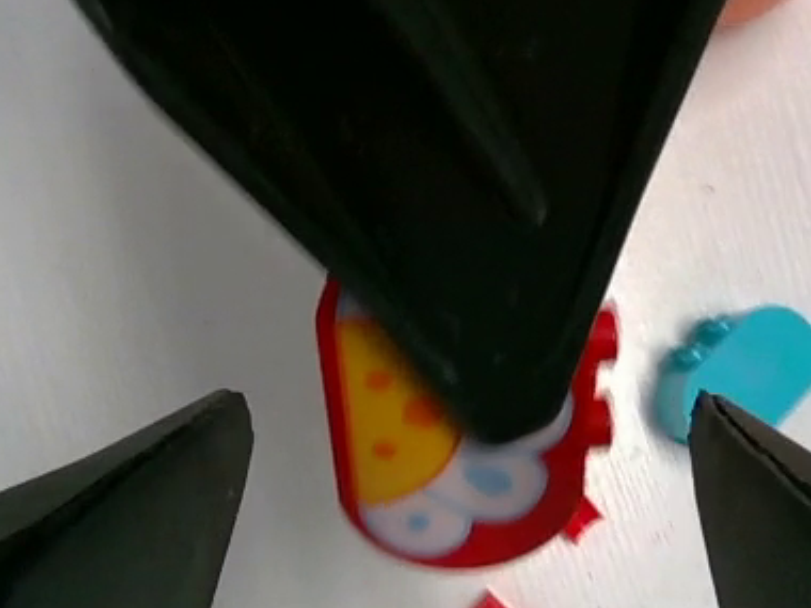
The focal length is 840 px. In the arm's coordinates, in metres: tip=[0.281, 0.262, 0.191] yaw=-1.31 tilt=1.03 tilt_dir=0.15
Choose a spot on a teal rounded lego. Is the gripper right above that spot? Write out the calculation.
Teal rounded lego: pixel (756, 359)
Going straight down, the gripper lands at: (468, 412)
Error right in the image ≈ 0.128 m
Error up in the image ≈ 0.023 m
Image right, in the arm's axes = (cos(yaw), sin(yaw)) = (cos(-1.31), sin(-1.31)) = (0.258, -0.966)
Image up, in the arm's axes = (-sin(yaw), cos(yaw)) = (0.966, 0.258)
Move = error right * image right + error up * image up = 0.128 * (0.258, -0.966) + 0.023 * (0.966, 0.258) = (0.055, -0.118) m
New position = tip + move = (0.281, 0.262) + (0.055, -0.118) = (0.336, 0.144) m
Length of the move = sqrt(0.055^2 + (-0.118)^2) = 0.130 m
Lined up (within 0.02 m)? 0.130 >= 0.02, so no
